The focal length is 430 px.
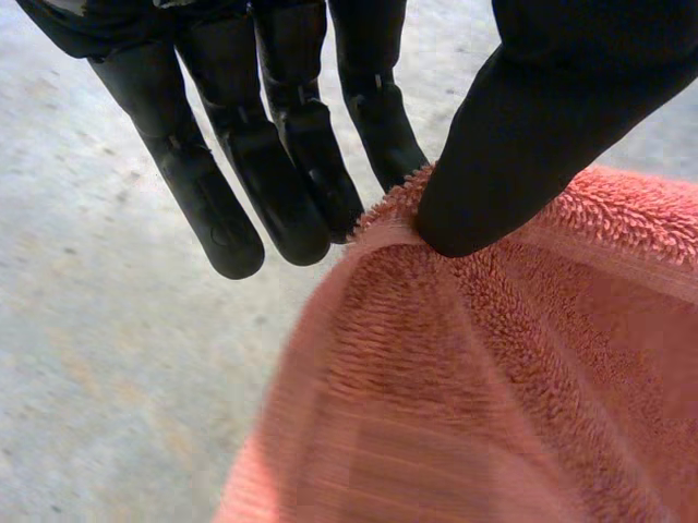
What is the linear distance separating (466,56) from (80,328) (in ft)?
2.54

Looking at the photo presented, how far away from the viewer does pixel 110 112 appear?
688mm

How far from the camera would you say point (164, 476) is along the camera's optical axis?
1.654 feet

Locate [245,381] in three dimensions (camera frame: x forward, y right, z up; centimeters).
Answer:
(55.0, -13.4, -15.1)

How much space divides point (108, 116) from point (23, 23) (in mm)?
265

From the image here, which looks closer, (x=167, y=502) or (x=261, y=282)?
(x=167, y=502)

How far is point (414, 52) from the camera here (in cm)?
78.1

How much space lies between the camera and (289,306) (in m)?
0.59

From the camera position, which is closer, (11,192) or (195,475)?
(195,475)

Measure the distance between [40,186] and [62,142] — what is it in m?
0.08

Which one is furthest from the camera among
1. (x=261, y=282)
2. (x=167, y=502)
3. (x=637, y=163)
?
(x=637, y=163)

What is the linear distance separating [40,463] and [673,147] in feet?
3.47

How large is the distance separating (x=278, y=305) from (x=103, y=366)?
235 mm

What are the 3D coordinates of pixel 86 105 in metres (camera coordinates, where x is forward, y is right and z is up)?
(0.690, -0.428, 0.261)

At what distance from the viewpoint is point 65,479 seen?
0.50 meters

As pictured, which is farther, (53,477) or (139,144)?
(139,144)

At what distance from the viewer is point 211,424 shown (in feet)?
1.73

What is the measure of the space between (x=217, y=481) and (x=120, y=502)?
0.11m

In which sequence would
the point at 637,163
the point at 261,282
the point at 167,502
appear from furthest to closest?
1. the point at 637,163
2. the point at 261,282
3. the point at 167,502

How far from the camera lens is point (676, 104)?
2.559ft

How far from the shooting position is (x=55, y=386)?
0.53 metres

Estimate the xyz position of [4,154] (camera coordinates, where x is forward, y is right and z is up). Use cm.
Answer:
(64.8, -52.7, 17.0)

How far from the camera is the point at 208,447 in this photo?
1.703ft
